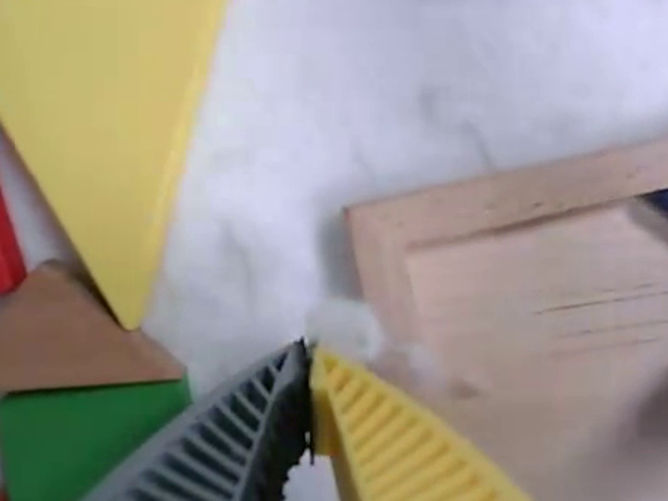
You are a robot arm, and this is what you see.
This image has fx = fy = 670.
<question>I need the actual distance from the brown triangle at x=53, y=338 to the point at x=89, y=33, not the on-screen one.</question>
<answer>around 6 cm</answer>
<question>the camera and the large yellow triangle at x=98, y=65 more than 5.1 cm apart? (yes/no)</question>
<answer>yes</answer>
<question>From where this photo was taken, how far away is the brown triangle at x=53, y=338?</question>
<answer>around 13 cm</answer>
<question>Need depth of the white table at x=545, y=20 from the camera.</question>
<answer>around 14 cm</answer>
<question>Is distance camera to the point at x=184, y=101 smaller than 8.4 cm? (yes/no)</question>
<answer>no</answer>
<question>depth of the point at x=131, y=405</question>
<answer>around 13 cm</answer>
